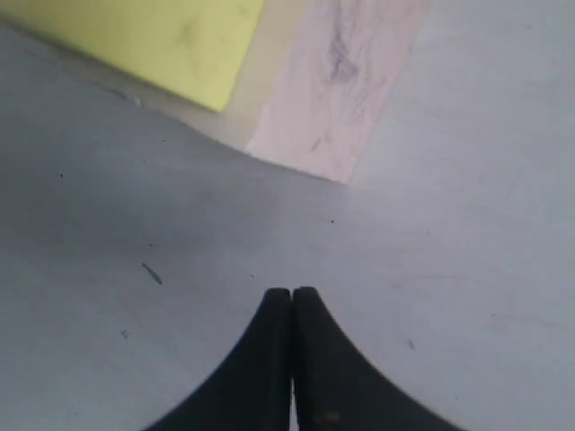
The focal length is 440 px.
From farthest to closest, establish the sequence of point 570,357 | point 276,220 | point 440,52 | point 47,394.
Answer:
point 47,394
point 276,220
point 440,52
point 570,357

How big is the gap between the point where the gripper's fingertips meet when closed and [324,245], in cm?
5.4

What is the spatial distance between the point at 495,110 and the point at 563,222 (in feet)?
0.135

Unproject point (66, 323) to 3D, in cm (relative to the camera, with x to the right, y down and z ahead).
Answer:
(-11.1, 6.3, 22.5)

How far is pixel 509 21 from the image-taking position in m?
0.147

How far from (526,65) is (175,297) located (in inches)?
6.42

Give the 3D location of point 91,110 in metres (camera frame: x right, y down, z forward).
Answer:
(-0.098, -0.044, 0.224)

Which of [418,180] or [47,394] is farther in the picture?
[47,394]

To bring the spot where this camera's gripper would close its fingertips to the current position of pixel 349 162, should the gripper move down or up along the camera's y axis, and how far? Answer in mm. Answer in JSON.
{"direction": "up", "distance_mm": 46}

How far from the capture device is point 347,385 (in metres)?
0.073

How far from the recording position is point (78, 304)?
22.2 centimetres

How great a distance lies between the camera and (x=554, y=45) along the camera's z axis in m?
0.142

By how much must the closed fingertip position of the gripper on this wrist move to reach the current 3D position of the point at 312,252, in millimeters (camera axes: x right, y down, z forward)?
(9, -12, 52)

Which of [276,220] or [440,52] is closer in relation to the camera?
[440,52]

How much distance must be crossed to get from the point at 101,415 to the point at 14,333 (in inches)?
2.83

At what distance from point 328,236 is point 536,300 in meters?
0.071

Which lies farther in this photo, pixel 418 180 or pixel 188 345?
pixel 188 345

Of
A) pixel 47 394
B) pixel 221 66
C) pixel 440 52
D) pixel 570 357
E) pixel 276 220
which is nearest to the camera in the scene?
pixel 221 66

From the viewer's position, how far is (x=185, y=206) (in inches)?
7.80

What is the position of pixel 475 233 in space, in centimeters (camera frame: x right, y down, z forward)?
(6.3, 1.2, 14.9)

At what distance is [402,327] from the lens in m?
0.157

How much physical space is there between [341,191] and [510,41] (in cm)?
7.5

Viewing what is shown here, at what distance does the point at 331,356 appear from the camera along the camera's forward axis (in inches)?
3.24

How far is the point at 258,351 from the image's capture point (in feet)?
0.274

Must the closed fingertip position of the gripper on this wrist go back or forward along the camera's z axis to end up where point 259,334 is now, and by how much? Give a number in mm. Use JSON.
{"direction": "back", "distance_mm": 30}

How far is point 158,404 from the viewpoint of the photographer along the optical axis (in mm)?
198

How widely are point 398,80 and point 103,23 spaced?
120 millimetres
